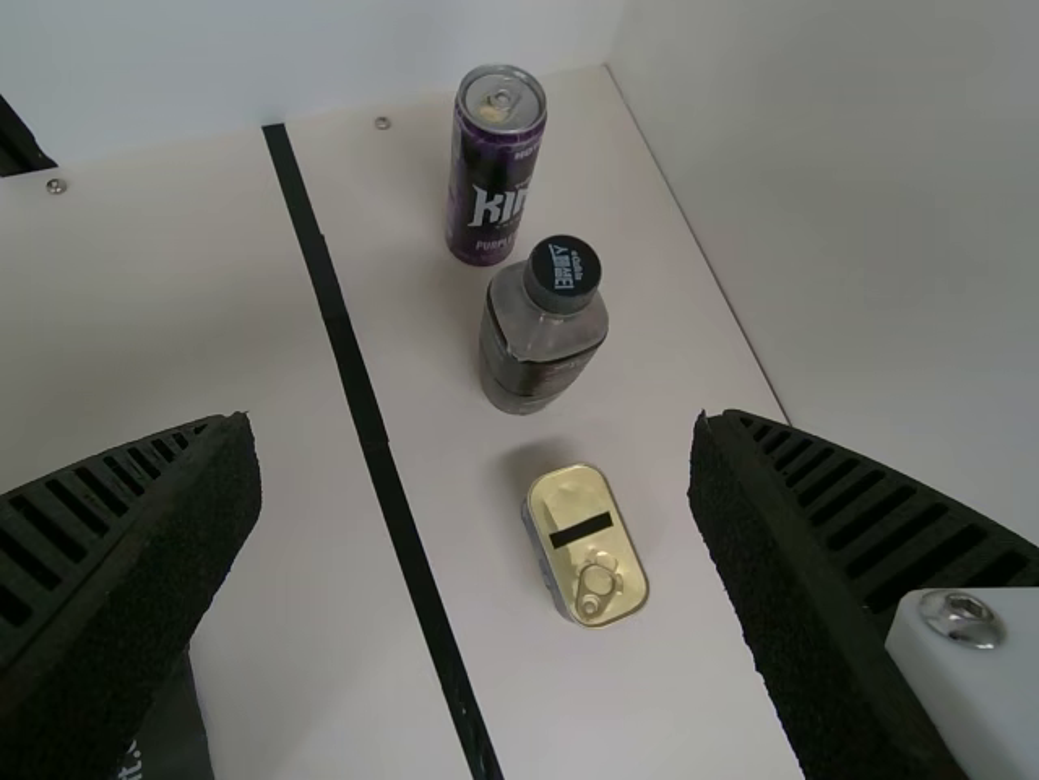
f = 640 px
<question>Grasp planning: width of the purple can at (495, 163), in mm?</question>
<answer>53</answer>
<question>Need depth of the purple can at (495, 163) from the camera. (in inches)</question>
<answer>15.7</answer>
